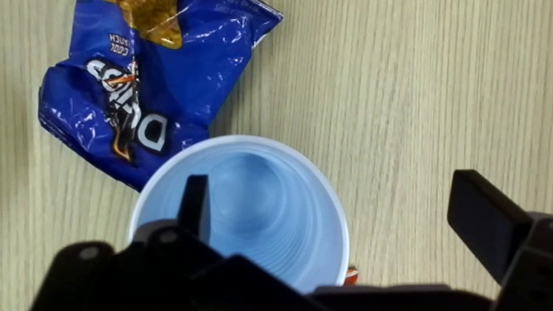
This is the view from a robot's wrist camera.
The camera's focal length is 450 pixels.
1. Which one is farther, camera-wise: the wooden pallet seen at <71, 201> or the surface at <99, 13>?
no wooden pallet visible
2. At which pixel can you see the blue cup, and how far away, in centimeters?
<275, 209>, 29.9 cm
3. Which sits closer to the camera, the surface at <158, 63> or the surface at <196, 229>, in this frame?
surface at <196, 229>
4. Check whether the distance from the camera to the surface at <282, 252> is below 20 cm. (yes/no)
no
